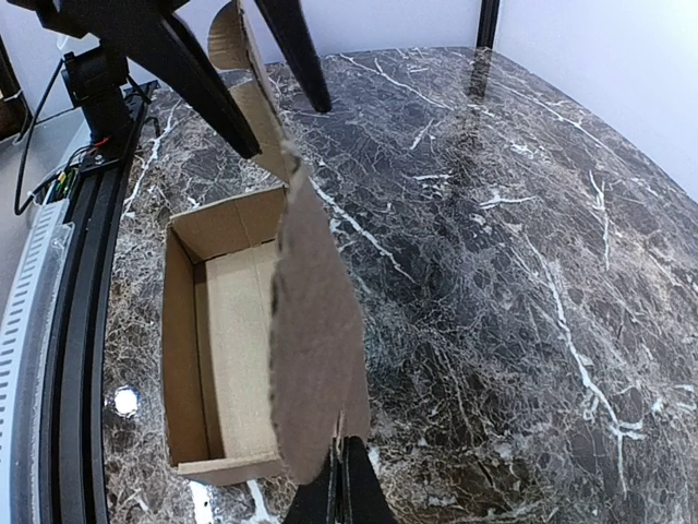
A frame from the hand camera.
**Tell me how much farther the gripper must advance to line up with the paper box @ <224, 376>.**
111 mm

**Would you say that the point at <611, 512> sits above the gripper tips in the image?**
no

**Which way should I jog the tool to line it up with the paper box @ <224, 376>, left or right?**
left

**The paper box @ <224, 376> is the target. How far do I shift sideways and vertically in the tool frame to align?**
left by 75 mm; down by 76 mm

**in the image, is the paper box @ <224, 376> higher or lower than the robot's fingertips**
higher

